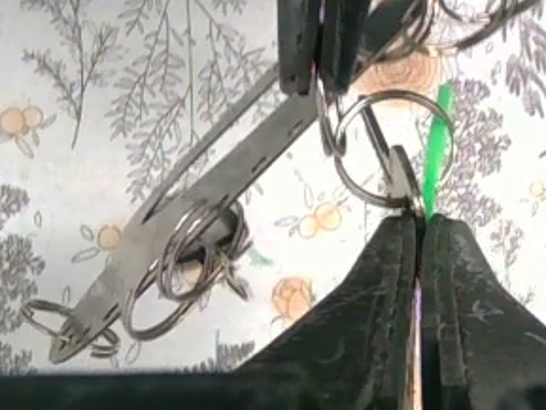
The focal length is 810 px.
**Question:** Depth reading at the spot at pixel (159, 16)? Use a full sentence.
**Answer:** From where the picture was taken, the spot at pixel (159, 16) is about 14.3 inches away.

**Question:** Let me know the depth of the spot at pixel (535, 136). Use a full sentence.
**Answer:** The spot at pixel (535, 136) is at a depth of 14.9 inches.

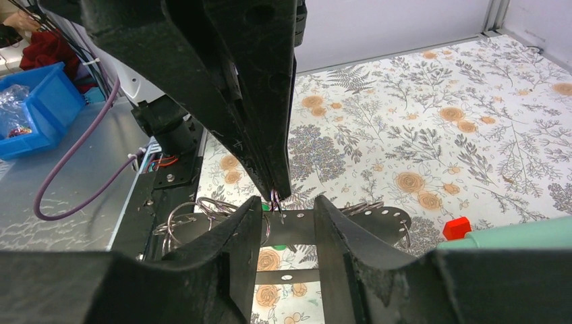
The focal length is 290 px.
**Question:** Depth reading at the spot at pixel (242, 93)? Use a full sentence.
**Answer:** From where the picture was taken, the spot at pixel (242, 93) is about 4.3 inches away.

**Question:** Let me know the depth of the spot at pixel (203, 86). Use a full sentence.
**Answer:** The spot at pixel (203, 86) is at a depth of 3.9 inches.

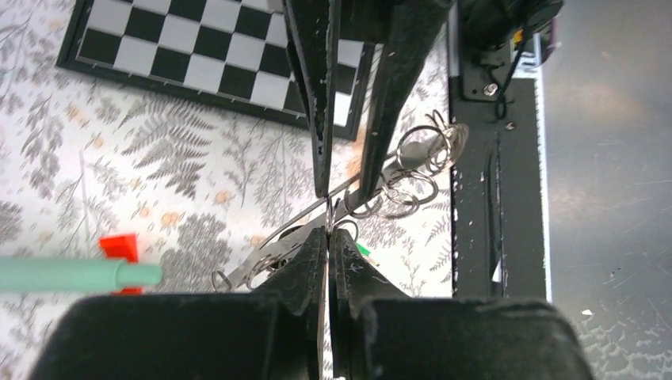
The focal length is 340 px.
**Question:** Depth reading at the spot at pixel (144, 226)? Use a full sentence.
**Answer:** From where the picture was taken, the spot at pixel (144, 226) is about 14.1 inches away.

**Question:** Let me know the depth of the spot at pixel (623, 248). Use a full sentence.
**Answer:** The spot at pixel (623, 248) is at a depth of 17.6 inches.

